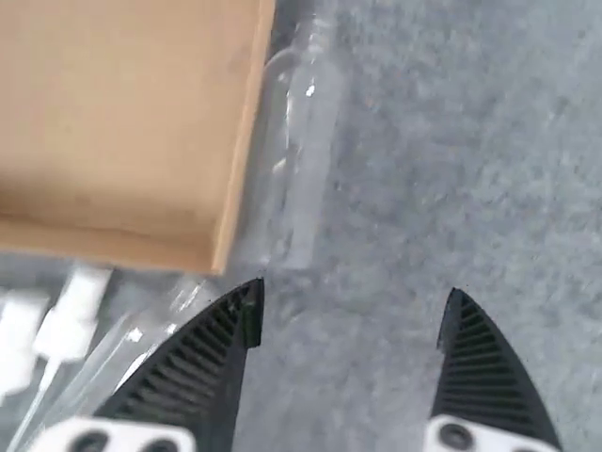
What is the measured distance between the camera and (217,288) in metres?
0.222

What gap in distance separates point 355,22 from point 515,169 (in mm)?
122

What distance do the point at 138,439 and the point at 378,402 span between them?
197mm

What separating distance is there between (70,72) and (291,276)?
0.145 meters

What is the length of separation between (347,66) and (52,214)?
0.535 feet

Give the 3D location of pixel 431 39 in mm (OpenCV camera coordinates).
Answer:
(64, -100, 226)

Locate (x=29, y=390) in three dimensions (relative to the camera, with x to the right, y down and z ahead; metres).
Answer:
(-0.140, 0.082, 0.211)

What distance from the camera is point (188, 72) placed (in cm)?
20.7

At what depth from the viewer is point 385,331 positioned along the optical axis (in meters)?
0.242

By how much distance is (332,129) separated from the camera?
0.223m

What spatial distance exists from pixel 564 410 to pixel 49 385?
30.1 cm

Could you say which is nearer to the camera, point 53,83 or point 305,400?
point 53,83

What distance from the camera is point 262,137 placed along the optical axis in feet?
0.712

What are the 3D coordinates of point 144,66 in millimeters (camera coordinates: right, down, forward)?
(-79, -77, 203)

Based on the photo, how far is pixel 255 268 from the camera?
0.224 meters

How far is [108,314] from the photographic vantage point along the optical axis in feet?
0.701

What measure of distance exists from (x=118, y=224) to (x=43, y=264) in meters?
0.040

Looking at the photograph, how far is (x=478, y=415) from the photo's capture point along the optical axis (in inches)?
3.23

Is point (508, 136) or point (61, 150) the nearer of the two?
point (61, 150)

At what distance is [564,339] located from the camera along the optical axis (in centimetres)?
26.4
